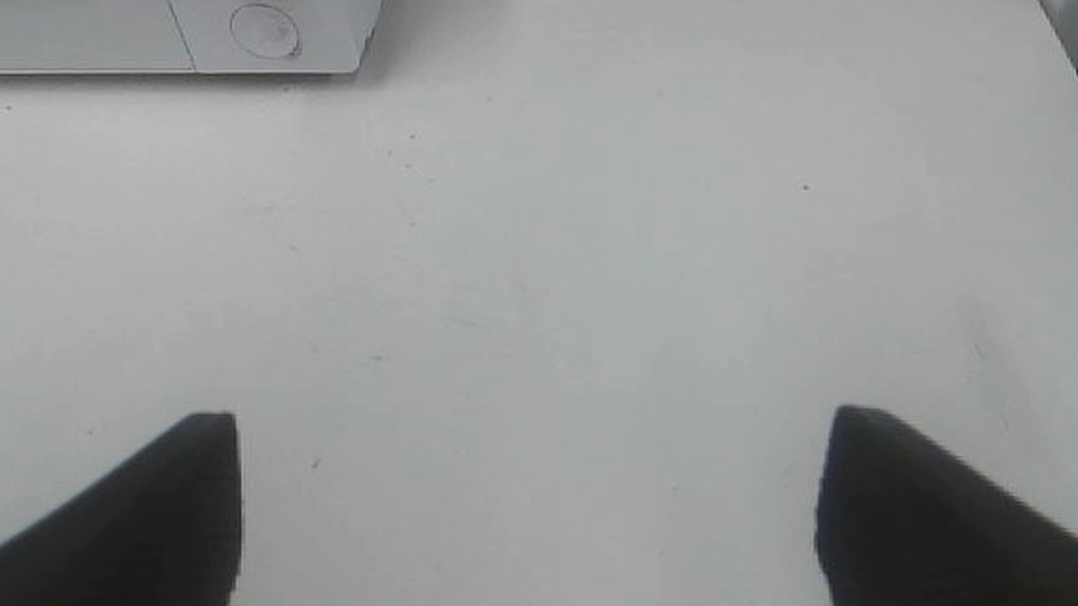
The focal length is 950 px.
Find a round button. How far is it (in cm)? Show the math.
Location: (267, 31)
Edge pixels: (232, 31), (297, 31)
Size in the image = 297 - 232 = 65 px
Physical size: about 3.5 cm
Distance from the camera = focal length * physical size / size in the image = 950 * 3.5 / 65 = 51.2 cm
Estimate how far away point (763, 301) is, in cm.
43.5
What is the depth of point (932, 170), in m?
0.487
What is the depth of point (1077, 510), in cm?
36.6
